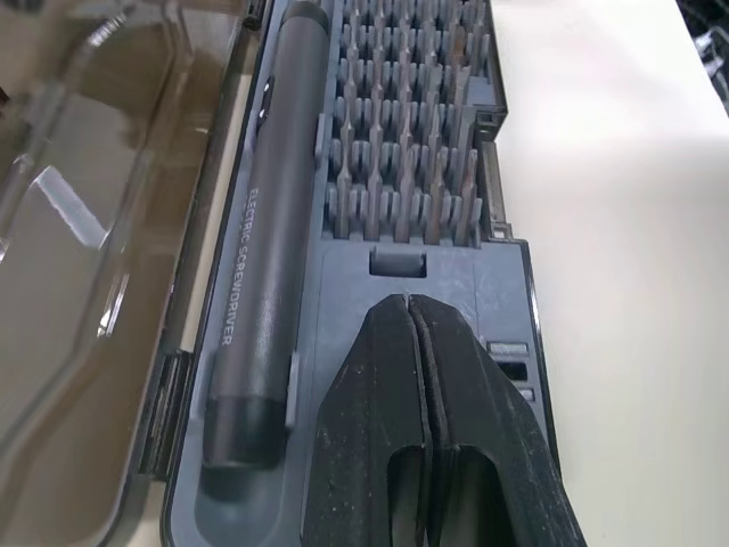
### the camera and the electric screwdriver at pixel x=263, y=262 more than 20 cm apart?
nope

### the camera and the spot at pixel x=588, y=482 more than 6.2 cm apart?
yep

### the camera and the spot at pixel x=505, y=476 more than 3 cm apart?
yep

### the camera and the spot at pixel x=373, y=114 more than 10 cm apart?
yep

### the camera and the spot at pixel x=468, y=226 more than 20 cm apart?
nope

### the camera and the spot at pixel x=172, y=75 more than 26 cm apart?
nope

